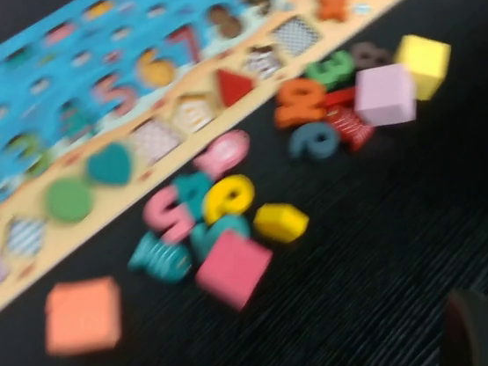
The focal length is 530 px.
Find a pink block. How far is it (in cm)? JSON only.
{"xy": [231, 271], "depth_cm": 36.2}
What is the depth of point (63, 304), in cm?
36.0
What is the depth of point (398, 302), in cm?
38.7
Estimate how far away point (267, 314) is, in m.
0.386
